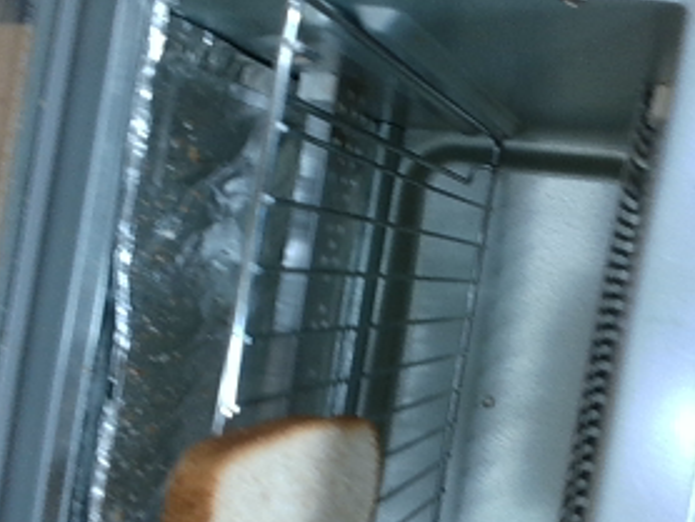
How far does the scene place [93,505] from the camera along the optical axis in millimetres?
218

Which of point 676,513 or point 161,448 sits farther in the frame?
point 161,448

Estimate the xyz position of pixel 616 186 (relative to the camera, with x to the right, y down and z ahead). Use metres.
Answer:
(0.132, -0.037, 0.373)

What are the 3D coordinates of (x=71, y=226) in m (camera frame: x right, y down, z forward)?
(-0.074, -0.009, 0.209)

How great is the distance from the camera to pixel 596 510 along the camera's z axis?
0.559 ft

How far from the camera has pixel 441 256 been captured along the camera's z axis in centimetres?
41.0

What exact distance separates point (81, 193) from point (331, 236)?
0.142 m

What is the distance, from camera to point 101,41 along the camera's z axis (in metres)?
0.208

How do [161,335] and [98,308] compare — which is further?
[161,335]

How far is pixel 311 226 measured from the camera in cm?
31.8

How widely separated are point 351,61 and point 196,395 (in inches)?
5.42

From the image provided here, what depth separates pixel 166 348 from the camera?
0.896 ft

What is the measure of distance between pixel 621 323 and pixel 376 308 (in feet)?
0.786

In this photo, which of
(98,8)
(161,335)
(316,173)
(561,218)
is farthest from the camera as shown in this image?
(561,218)

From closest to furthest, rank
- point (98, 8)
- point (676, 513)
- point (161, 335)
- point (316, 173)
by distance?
point (676, 513)
point (98, 8)
point (161, 335)
point (316, 173)

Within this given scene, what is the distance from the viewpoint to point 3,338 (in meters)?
0.205

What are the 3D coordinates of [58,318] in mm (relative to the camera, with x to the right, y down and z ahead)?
(-78, 16, 210)

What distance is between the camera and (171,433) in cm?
28.6

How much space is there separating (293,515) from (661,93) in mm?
165

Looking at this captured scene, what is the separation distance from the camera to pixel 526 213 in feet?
1.287

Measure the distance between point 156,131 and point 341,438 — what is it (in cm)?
11.3

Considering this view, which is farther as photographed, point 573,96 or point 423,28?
point 573,96
